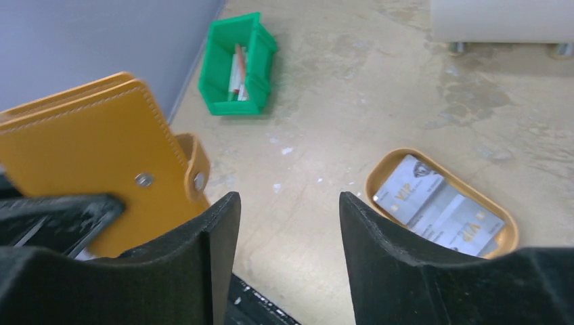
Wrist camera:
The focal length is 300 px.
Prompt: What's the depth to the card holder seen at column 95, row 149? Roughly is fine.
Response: 14 cm.

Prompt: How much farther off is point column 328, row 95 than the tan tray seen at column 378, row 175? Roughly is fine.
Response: 9 cm.

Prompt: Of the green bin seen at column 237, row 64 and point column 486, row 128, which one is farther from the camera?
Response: The green bin seen at column 237, row 64.

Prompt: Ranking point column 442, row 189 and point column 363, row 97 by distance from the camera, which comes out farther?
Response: Point column 363, row 97.

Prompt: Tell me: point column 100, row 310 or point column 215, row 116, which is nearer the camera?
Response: Point column 100, row 310.

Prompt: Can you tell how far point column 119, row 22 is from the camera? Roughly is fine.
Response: 59 cm.

